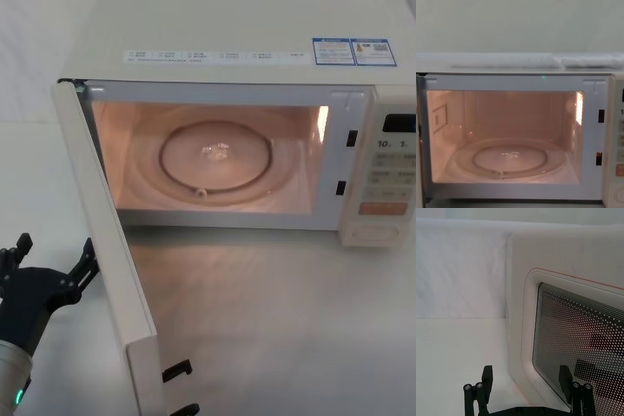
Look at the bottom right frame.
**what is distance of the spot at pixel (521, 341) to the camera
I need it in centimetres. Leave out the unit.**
26.3

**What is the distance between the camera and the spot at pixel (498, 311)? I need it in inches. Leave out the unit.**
22.3

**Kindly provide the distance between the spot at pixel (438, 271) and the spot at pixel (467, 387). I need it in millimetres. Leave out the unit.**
432

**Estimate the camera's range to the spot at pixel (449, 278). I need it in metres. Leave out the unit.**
0.505

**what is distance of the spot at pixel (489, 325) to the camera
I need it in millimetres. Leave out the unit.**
515

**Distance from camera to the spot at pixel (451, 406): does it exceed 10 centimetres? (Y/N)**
Y

